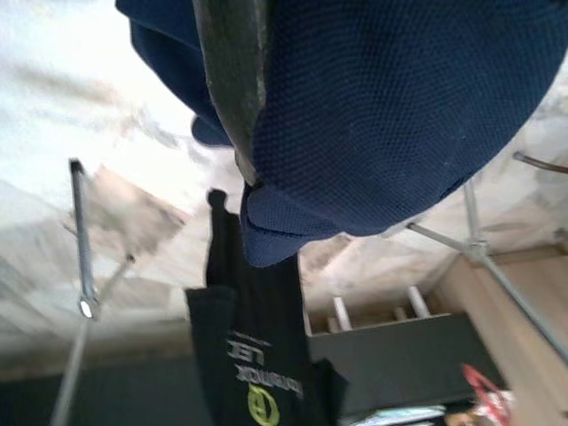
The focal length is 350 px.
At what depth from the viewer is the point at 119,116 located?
854mm

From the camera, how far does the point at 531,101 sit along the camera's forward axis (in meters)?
0.09

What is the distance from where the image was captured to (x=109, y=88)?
0.80 m

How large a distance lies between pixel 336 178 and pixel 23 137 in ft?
3.36

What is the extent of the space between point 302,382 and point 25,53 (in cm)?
92.8

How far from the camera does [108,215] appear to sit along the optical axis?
3.517ft

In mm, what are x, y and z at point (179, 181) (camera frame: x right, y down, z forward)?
(-308, -112, 1029)

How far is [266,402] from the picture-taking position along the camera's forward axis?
681 millimetres

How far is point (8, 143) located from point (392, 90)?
1060mm

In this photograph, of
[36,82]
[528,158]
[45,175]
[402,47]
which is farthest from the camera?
[528,158]

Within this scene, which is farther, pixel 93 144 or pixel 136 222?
pixel 136 222

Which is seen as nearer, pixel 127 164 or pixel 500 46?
pixel 500 46

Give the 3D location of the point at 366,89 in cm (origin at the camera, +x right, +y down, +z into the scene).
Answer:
(1.9, -3.1, 8.2)

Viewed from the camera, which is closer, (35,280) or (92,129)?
(92,129)

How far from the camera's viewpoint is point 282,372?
78.3 cm

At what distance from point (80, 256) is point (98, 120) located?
0.34 metres

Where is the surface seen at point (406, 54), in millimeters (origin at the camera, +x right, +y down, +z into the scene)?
(26, -36, 76)

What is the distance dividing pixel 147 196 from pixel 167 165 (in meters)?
0.13

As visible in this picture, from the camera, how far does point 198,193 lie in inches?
42.41

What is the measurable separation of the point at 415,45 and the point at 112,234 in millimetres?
1216

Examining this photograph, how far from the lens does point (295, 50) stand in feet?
0.24

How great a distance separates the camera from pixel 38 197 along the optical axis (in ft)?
3.23

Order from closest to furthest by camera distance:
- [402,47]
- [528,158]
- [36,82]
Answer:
[402,47]
[36,82]
[528,158]
